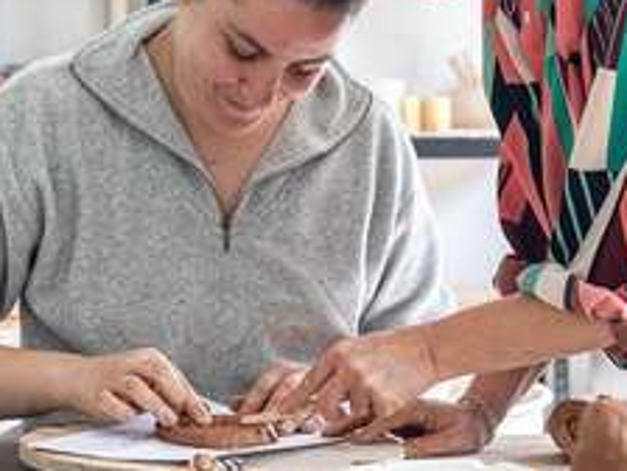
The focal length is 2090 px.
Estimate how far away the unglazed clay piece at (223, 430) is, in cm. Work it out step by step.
Opposite edges: (155, 432), (277, 432)
Real size ~ 10.7 cm
Size in the image = 277 - 155 = 122 px
Distance from the camera = focal length * real size / size in the image = 2090 * 10.7 / 122 = 183.3 cm
